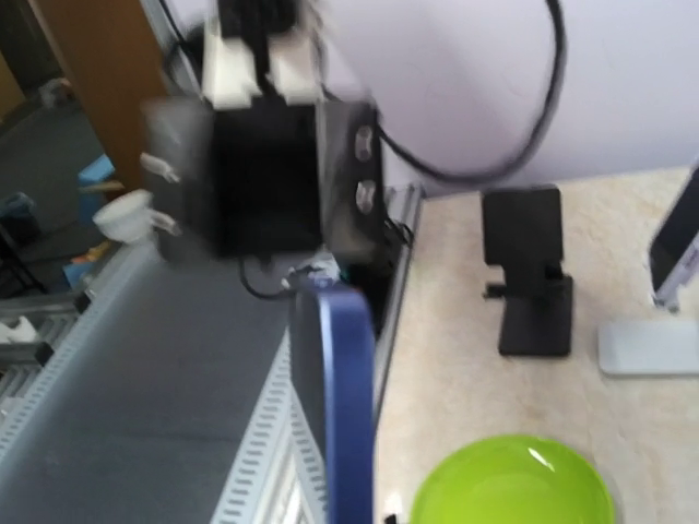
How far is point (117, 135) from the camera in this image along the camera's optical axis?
1644 millimetres

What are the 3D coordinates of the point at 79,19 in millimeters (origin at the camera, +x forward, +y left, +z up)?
(1419, 753, 691)

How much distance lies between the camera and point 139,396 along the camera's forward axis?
2.070 ft

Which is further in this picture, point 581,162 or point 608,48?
point 581,162

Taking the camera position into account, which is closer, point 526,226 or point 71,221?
point 526,226

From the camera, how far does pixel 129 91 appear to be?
154.8 centimetres

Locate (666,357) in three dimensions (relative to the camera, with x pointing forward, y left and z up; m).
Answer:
(0.454, -0.289, -0.085)

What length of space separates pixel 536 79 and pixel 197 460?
0.62m

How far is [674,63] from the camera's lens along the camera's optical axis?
0.64 m

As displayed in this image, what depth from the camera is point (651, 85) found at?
0.67 meters

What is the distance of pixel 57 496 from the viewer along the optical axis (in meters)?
0.54

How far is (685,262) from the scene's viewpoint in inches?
14.59

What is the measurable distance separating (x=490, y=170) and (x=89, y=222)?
2674 mm

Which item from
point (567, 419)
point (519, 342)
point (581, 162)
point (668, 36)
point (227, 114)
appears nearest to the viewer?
point (227, 114)

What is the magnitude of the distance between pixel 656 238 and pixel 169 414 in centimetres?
52.1

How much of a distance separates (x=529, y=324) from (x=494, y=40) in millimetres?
378

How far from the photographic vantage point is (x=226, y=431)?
0.55 meters

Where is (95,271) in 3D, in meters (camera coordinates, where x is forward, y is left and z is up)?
(0.935, 0.439, -0.016)

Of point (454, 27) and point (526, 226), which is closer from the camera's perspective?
point (526, 226)

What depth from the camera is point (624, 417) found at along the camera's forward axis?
1.411 ft

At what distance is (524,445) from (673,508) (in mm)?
124

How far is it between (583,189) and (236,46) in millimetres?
571

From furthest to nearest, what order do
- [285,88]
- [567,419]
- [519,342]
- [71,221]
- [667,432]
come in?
[71,221], [519,342], [567,419], [667,432], [285,88]
